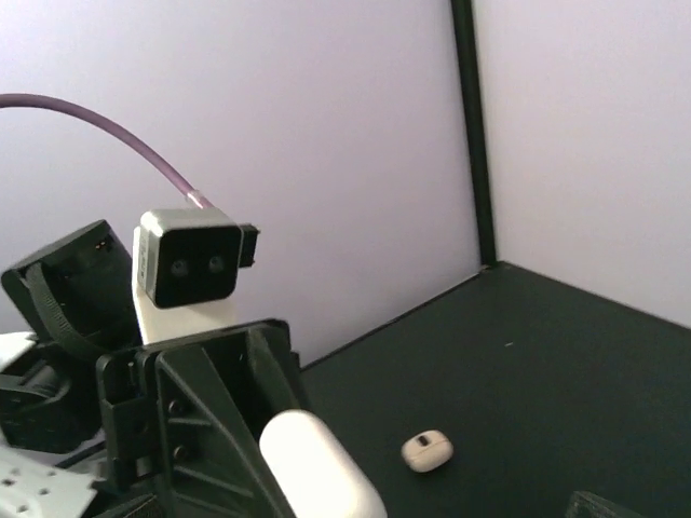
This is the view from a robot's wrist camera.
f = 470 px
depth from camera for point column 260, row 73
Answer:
0.691m
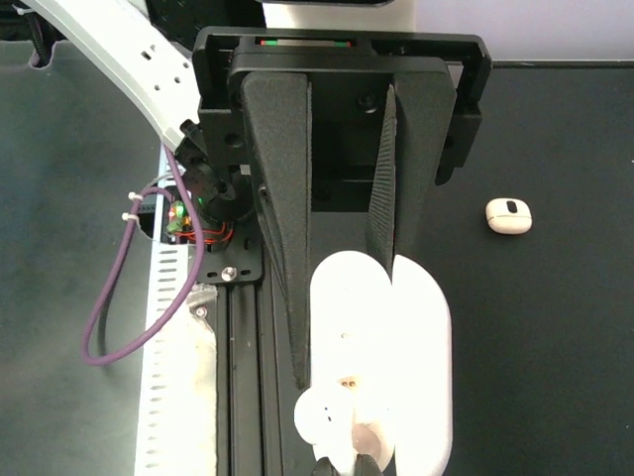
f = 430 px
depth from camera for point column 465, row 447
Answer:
0.401m
